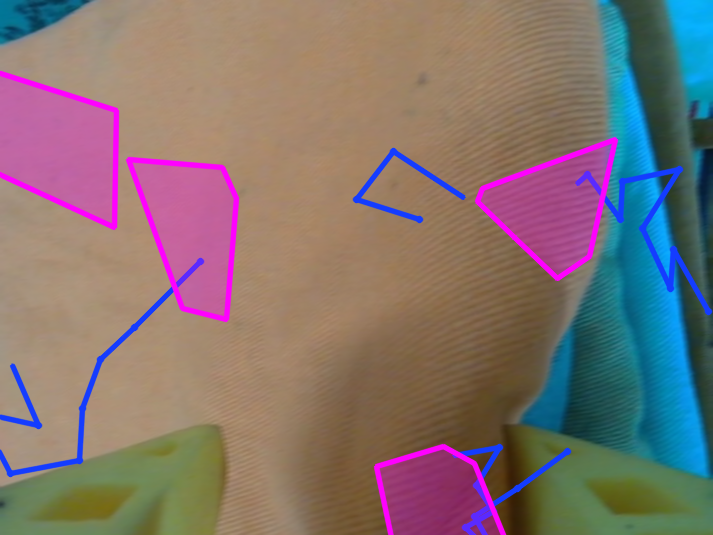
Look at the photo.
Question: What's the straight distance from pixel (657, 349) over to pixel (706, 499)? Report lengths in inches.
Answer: 2.0 inches.

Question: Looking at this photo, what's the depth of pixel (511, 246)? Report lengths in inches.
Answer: 3.3 inches.

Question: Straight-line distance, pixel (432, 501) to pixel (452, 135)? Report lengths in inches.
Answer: 2.6 inches.

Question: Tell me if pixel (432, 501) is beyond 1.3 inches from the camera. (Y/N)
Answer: Y.

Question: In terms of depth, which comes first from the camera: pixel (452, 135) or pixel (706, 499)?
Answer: Pixel (706, 499).

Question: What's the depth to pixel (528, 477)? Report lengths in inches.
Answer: 3.1 inches.

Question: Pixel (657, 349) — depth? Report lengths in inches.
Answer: 4.2 inches.

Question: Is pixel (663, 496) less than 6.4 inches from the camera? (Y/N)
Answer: Y.

